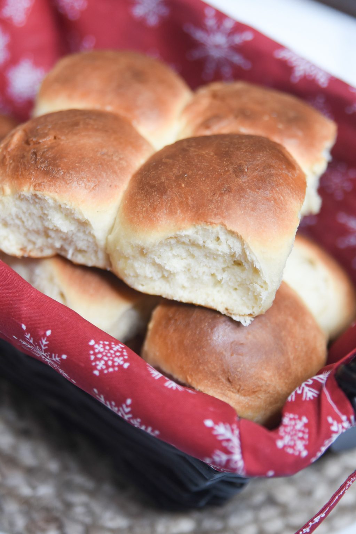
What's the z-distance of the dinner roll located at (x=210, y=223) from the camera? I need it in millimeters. Approximately 245 millimeters
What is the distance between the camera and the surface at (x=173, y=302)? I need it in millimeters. Approximately 274 millimeters
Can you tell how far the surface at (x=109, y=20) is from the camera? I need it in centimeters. Approximately 36.1 centimeters
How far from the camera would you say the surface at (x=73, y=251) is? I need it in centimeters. Approximately 27.3 centimeters
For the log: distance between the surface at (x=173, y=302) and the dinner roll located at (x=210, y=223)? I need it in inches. Approximately 1.6 inches
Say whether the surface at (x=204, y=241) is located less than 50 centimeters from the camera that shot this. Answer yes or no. Yes
